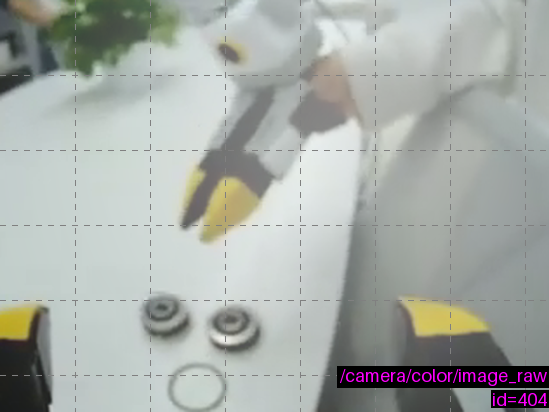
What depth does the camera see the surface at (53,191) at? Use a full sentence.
The estimated depth of the surface at (53,191) from the camera is 49.2 cm.
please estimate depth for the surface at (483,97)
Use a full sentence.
Along the camera's viewing axis, the surface at (483,97) is 26.4 cm out.
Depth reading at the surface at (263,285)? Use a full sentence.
Along the camera's viewing axis, the surface at (263,285) is 35.1 cm out.
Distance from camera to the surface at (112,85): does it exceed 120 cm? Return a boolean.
false
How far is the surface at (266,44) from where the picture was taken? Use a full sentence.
Relative to the camera, the surface at (266,44) sits at a depth of 23.7 cm.
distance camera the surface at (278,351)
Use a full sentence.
Looking through the camera, the surface at (278,351) is about 28.8 cm away.
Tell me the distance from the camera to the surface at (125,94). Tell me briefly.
The surface at (125,94) sits 87.5 cm from the camera.
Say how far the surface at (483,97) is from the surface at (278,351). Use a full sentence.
The distance of the surface at (483,97) from the surface at (278,351) is about 26.3 cm.
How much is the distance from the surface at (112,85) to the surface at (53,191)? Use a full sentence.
A string stretched from the surface at (112,85) to the surface at (53,191) would measure 49.9 cm.
